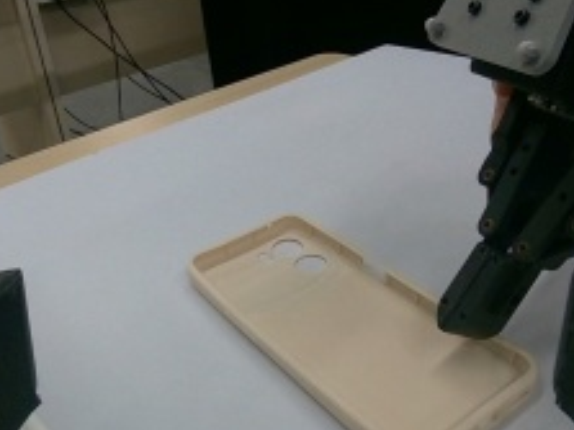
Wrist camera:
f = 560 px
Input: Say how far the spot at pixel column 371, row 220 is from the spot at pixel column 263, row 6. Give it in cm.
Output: 103.4 centimetres
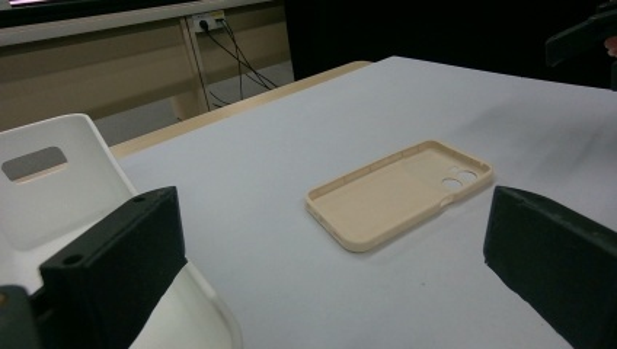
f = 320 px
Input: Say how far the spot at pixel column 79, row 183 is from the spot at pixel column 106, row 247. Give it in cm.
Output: 26.5 centimetres
